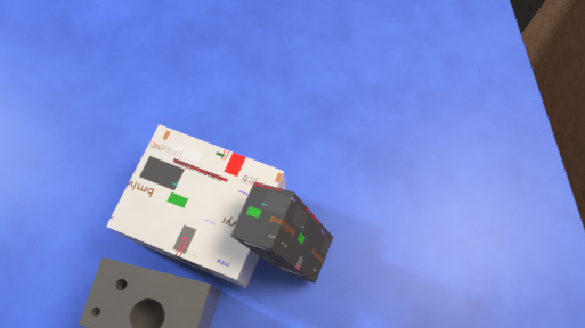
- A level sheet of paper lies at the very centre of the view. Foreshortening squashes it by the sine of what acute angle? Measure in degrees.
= 70
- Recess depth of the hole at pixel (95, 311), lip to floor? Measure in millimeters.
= 6
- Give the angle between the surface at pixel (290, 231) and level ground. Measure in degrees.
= 69
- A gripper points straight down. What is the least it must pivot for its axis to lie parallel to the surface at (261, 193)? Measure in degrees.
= 69
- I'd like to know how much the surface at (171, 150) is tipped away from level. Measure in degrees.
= 0
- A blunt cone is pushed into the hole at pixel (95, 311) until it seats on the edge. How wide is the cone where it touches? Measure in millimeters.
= 7
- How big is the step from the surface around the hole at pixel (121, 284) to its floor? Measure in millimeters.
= 13
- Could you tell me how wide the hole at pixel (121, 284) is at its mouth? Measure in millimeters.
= 8
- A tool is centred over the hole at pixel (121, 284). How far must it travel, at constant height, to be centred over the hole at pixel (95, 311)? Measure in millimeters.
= 25
